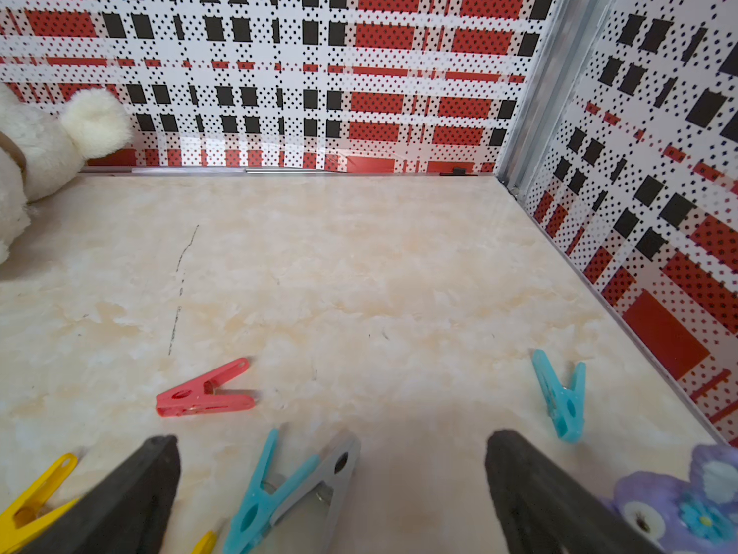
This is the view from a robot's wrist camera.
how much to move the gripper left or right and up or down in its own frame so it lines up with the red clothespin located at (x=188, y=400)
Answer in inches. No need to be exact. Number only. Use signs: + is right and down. -4, 3
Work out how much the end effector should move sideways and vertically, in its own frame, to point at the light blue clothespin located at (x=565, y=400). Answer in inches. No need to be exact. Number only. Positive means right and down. 6, 3
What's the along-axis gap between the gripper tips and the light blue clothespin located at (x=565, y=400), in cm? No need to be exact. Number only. 10
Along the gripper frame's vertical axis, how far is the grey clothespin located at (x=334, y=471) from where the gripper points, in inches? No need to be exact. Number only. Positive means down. 3
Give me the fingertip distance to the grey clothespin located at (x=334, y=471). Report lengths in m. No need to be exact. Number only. 0.10
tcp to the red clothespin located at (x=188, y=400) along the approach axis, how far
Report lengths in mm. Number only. 88
